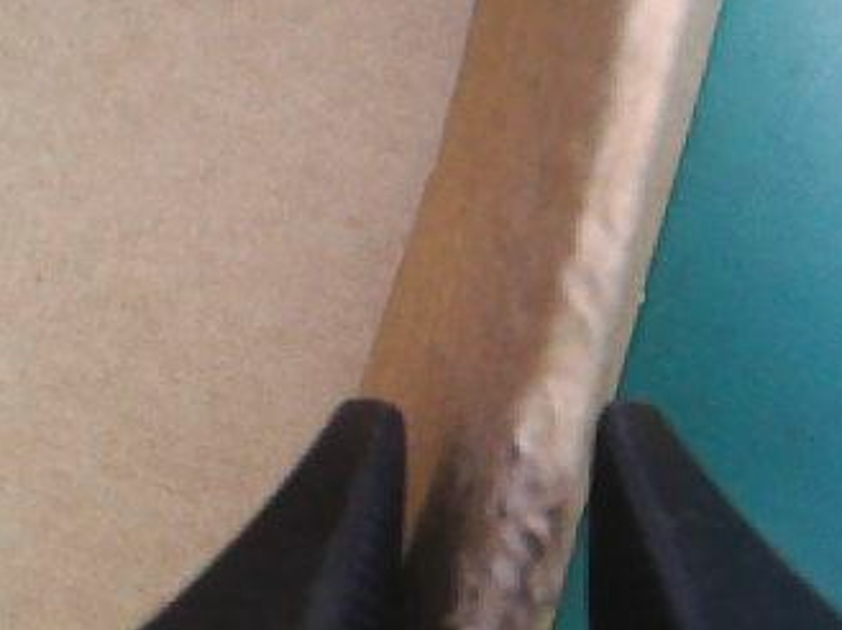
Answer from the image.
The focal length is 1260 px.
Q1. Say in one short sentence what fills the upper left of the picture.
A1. It is a flat piece of tan cardboard.

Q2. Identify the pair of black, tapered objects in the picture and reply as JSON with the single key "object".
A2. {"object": "gripper fingers"}

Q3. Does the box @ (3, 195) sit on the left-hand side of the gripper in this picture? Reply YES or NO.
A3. YES

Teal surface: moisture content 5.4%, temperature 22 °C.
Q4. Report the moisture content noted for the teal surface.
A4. 5.4%

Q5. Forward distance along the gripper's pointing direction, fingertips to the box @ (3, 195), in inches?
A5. 4 in

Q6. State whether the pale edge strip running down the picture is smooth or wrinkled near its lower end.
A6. Wrinkled

